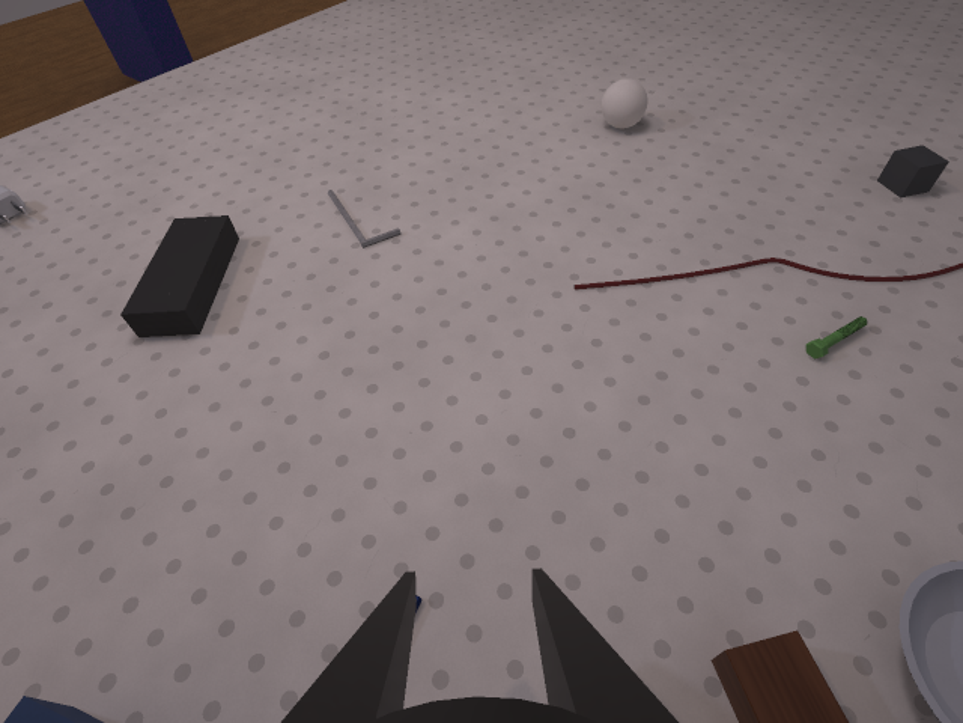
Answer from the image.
sideways and vertical correction to aim the gripper at the hex key @ (355,229)? Round it.
Jog 0.08 meters left and 0.13 meters up.
How much approach distance remains between the fingertips and the hex key @ (355,229)? Round it.
It's 0.23 meters.
how far in front of the tool tip is the block @ (912,170), along the approach
Round it.
Still 0.22 meters.
Calculate the end-effector-frame translation, excluding approach, that aligns the gripper with the ball @ (625,103). Round it.
Just 0.13 meters right and 0.24 meters up.
in my own camera frame should I move up or down so I'm pointing straight at the block @ (777,683)
Direction: down.
What's the planar correction from the current tool axis to the bolt @ (825,344)? Round it.
About 0.19 meters right and 0.06 meters up.
how far to the block @ (182,277) from the fingertips
Round it.
Around 0.27 meters to the block @ (182,277).
Sideways, where's the block @ (777,683) compared to the fingertips? Round it.
0.10 meters right, more or less.
